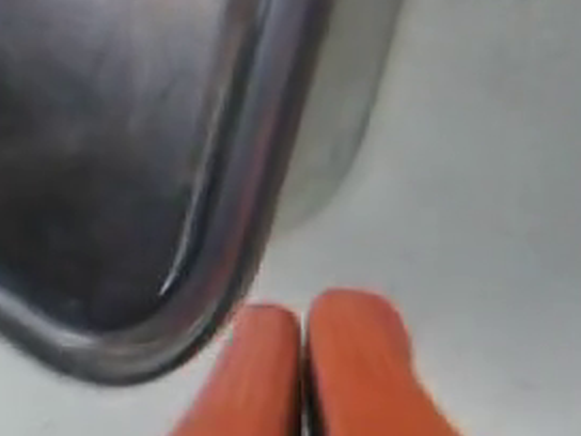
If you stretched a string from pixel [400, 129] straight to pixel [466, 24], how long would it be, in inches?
About 1.1 inches apart.
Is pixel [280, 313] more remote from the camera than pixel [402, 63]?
no
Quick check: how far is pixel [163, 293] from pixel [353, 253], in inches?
Estimated: 2.4 inches.
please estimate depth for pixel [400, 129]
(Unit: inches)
The depth is 9.2 inches.
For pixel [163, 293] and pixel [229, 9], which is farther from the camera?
Pixel [163, 293] is deeper.
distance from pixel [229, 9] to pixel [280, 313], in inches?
2.8 inches or so.
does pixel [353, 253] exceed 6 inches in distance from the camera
yes
